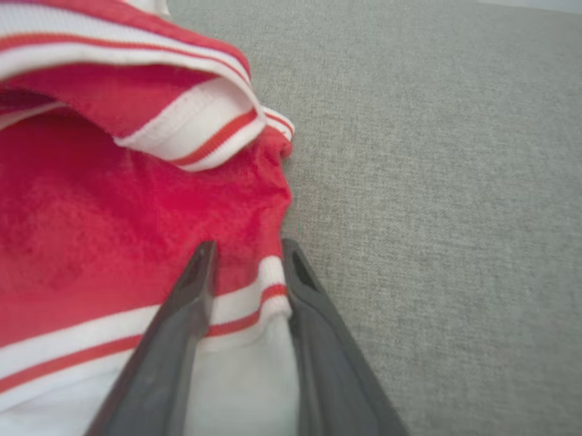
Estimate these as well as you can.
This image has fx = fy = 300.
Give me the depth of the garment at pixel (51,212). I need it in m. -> approx. 0.103 m
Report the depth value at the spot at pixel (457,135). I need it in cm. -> approx. 13.8 cm
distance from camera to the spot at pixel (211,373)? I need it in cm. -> approx. 8.1 cm
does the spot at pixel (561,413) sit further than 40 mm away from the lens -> yes
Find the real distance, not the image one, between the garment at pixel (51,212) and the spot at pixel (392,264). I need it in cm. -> approx. 12.7 cm
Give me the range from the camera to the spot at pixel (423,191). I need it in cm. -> approx. 12.1 cm
